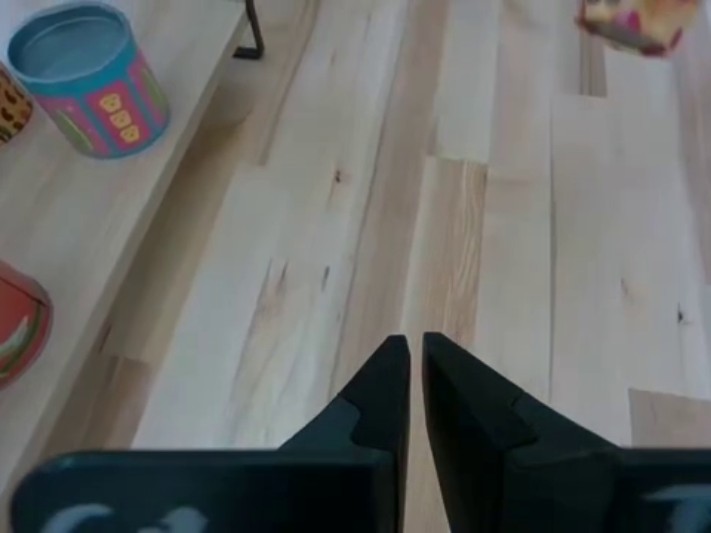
The estimated distance from the surface at (593, 77) to the surface at (705, 178) is 11.6cm.
Along the camera's viewing axis, the surface at (625, 178) is 32.8cm out.
A string stretched from the surface at (590, 413) to the surface at (288, 410) would measure 16.6cm.
The distance from the surface at (323, 357) to the surface at (498, 313) is 10.8cm.
The depth of the surface at (498, 313) is 28.7cm.
